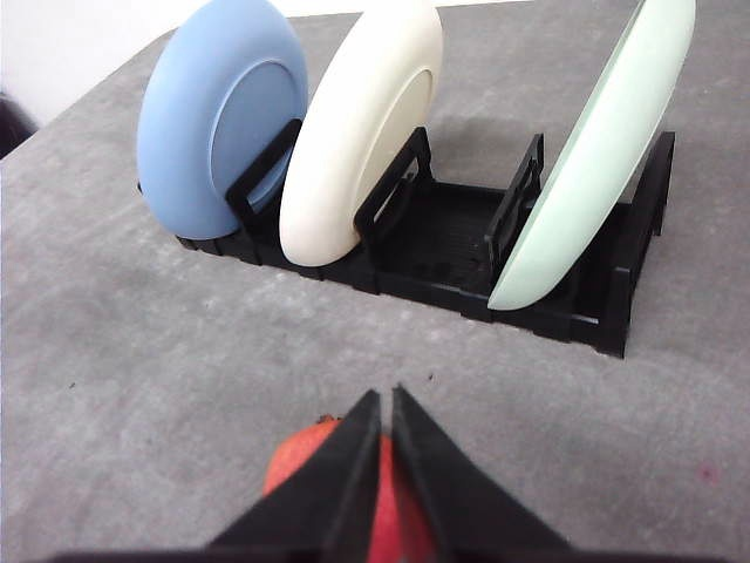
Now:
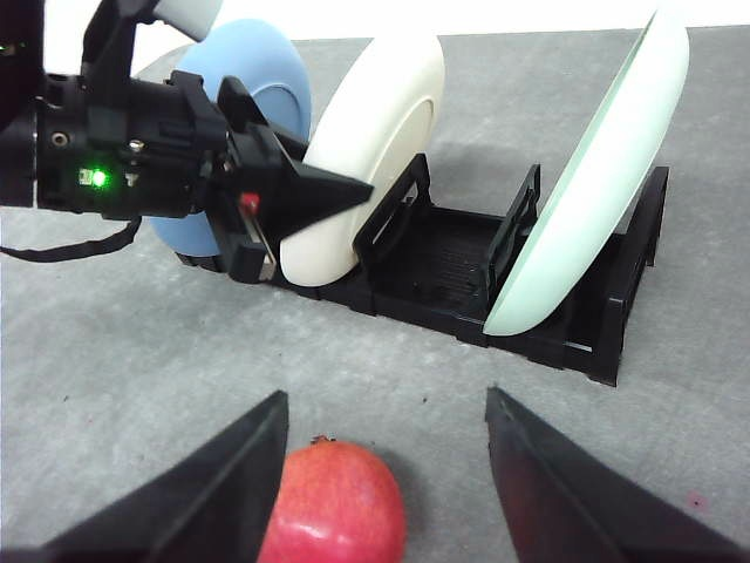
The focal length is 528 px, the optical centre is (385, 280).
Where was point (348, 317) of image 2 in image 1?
[351, 296]
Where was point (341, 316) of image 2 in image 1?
[344, 295]
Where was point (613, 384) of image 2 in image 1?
[621, 355]
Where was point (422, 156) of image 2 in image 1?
[422, 130]
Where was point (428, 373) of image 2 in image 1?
[433, 350]
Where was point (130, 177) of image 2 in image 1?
moved
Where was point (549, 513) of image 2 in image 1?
on the gripper
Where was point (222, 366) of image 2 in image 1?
[226, 349]
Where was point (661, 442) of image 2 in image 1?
[670, 413]
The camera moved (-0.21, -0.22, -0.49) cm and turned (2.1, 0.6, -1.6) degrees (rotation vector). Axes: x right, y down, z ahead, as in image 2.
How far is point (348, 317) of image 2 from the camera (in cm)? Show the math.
In image 1: (351, 296)
Lens distortion: small
With the camera's turn undone = (351, 296) rotated by (-2.1, -0.6, 1.6) degrees = (345, 314)
Disparity in x = 345 - 348 = -3 px, too small to triangulate
Estimated depth ≈ 41.9 cm
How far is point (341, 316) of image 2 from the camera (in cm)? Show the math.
In image 1: (344, 295)
Lens distortion: small
With the camera's turn undone = (344, 295) rotated by (-2.1, -0.6, 1.6) degrees = (338, 313)
Disparity in x = 338 - 341 = -3 px, too small to triangulate
Estimated depth ≈ 42.1 cm
